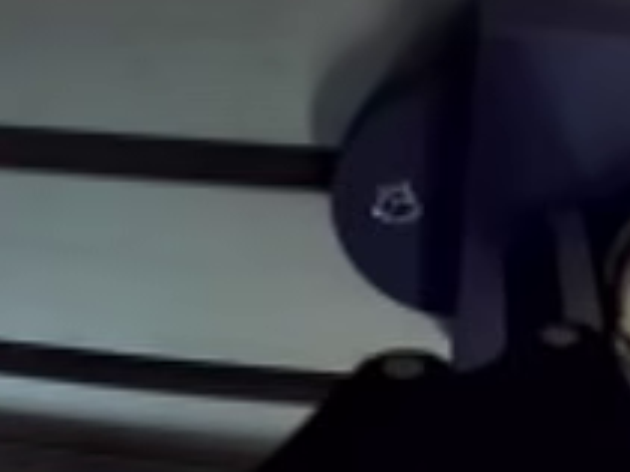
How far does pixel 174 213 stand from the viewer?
214 mm

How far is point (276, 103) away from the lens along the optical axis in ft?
0.653

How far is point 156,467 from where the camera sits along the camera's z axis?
0.811 ft

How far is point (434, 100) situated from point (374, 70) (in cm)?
1.4

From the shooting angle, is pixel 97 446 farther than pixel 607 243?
Yes

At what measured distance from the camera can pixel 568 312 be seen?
14.2 centimetres

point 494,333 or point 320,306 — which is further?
point 320,306

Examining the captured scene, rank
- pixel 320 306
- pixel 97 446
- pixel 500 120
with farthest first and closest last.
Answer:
pixel 97 446 → pixel 320 306 → pixel 500 120

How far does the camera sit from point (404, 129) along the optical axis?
0.187m

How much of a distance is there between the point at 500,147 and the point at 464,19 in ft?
0.092

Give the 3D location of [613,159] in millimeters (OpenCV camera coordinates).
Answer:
(45, -11, 170)

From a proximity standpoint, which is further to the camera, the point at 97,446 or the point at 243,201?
the point at 97,446

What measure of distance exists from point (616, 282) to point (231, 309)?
0.082 meters

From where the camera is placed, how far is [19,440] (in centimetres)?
25.1

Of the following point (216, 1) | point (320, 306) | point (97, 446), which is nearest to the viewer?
point (216, 1)

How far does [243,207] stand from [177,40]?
0.034m

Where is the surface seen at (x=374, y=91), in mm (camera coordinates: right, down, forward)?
(10, -25, 194)

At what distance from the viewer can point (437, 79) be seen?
18.4cm

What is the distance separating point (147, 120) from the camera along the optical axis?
0.669ft

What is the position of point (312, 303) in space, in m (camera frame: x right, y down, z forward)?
(-0.001, 0.013, 0.220)

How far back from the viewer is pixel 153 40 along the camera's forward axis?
0.642ft

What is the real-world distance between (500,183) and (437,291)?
0.030 metres
